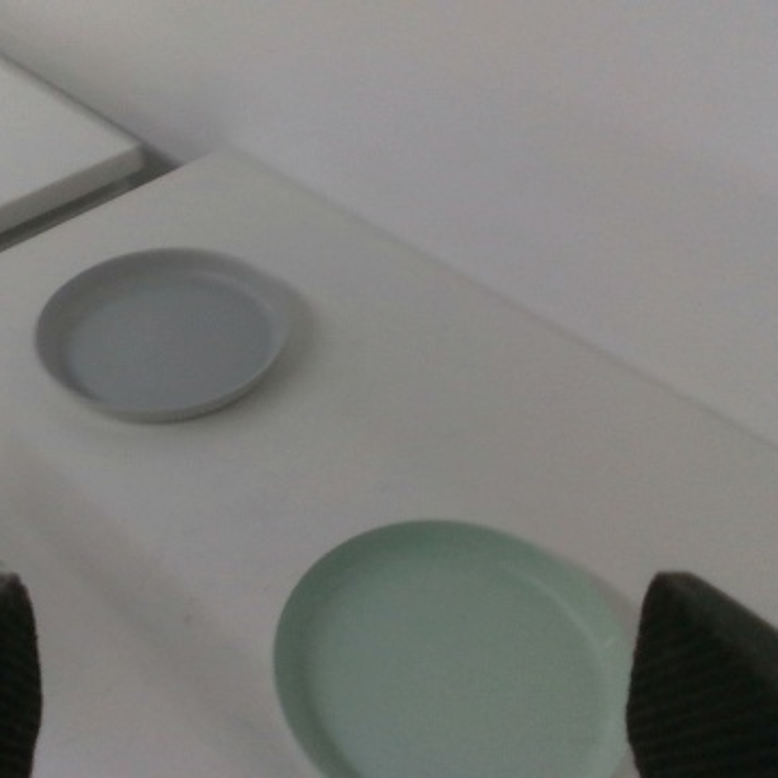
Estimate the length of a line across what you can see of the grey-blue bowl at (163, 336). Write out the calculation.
Real size ≈ 19.3 cm
Opposite edges: (35, 336), (303, 336)
Size in pixels = 303 − 35 = 268 px
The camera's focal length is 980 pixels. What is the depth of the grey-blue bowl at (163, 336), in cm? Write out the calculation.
Depth = focal length × real size ÷ size in pixels = 980 × 19.3 ÷ 268 = 70.6 cm
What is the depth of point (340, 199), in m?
0.826
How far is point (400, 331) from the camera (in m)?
0.707
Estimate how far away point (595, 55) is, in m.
0.577
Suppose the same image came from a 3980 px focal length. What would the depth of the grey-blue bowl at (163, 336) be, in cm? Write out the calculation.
Depth = focal length × real size ÷ size in pixels = 3980 × 19.3 ÷ 268 = 286.6 cm
